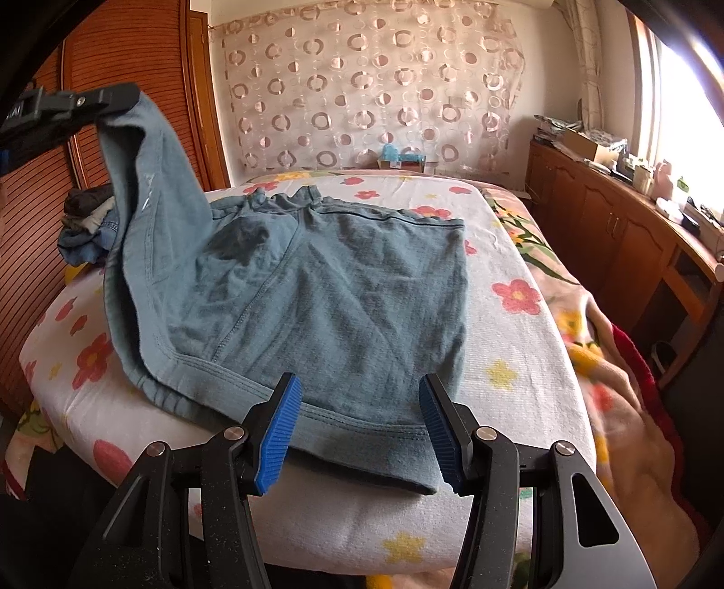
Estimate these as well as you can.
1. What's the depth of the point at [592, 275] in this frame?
Approximately 103.0 cm.
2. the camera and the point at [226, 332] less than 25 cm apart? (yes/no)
Yes.
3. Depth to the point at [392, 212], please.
Approximately 31.5 cm.
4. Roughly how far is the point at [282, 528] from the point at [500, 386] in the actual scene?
Approximately 14.0 cm.
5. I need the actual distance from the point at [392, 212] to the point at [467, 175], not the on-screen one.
Approximately 189.3 cm.
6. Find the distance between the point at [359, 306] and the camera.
Approximately 19.9 cm.
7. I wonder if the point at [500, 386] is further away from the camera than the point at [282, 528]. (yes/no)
Yes.
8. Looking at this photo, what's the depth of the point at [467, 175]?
Approximately 180.5 cm.
